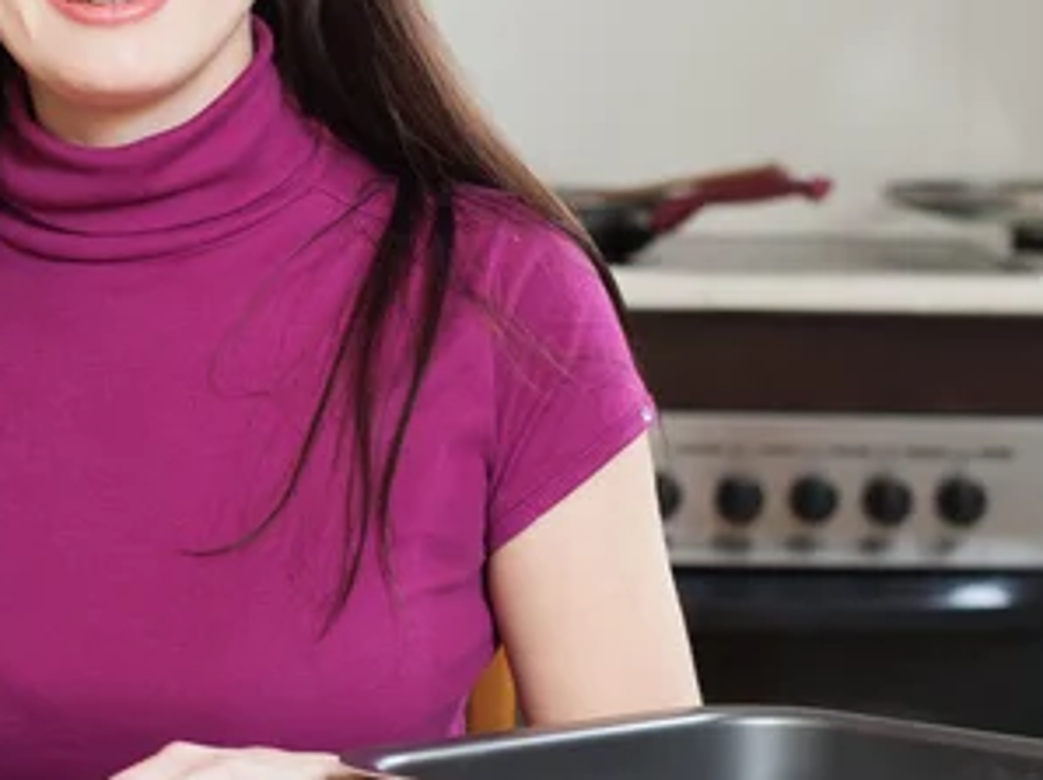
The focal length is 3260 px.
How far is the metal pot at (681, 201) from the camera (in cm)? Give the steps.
Edges: (575, 216), (832, 183)
Actual size ≈ 26.4 cm
Size in pixels = √((832 - 575)² + (216 - 183)²) = 259 px
Depth = focal length × actual size / size in pixels = 3260 × 26.4 / 259 = 332.3 cm
